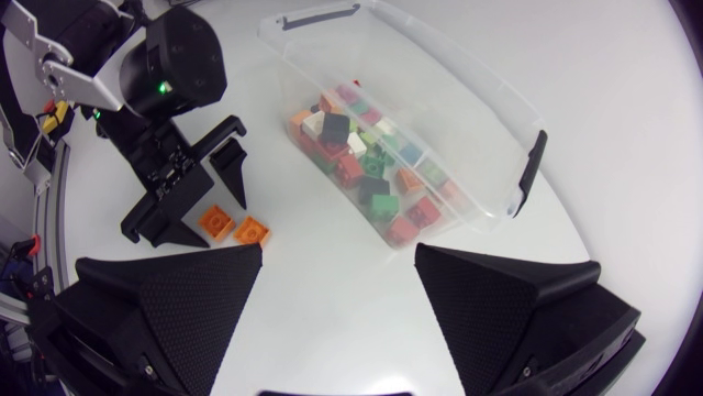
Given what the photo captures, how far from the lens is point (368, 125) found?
16.2cm

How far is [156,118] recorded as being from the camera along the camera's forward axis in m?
0.145

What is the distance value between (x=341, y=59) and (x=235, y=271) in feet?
1.063

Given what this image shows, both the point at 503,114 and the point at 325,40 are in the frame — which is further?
the point at 325,40

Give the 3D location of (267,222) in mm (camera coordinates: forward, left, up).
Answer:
(289, 89, -45)

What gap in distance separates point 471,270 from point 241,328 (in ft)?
0.825

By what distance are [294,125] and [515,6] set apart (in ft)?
1.628

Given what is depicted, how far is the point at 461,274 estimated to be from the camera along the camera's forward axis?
7.3cm

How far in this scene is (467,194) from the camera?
133 mm

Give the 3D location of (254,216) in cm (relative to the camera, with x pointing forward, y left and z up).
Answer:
(29.1, 10.6, -3.7)

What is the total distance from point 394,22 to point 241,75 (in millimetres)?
297

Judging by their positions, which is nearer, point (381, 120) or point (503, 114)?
point (381, 120)

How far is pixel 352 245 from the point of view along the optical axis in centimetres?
29.2

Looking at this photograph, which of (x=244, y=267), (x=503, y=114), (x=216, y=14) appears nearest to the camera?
(x=244, y=267)

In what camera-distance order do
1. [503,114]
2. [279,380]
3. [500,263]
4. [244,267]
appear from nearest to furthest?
[500,263] < [244,267] < [279,380] < [503,114]

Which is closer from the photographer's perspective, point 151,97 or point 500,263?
point 500,263

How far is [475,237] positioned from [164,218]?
38.2cm

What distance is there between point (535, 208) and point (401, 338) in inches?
13.70

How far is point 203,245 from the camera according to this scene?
24.6 centimetres

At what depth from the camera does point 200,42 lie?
11.7cm

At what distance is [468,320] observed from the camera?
0.066 metres

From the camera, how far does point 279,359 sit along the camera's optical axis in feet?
0.702

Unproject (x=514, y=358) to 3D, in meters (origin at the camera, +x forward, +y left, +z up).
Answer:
(0.040, -0.044, -0.044)
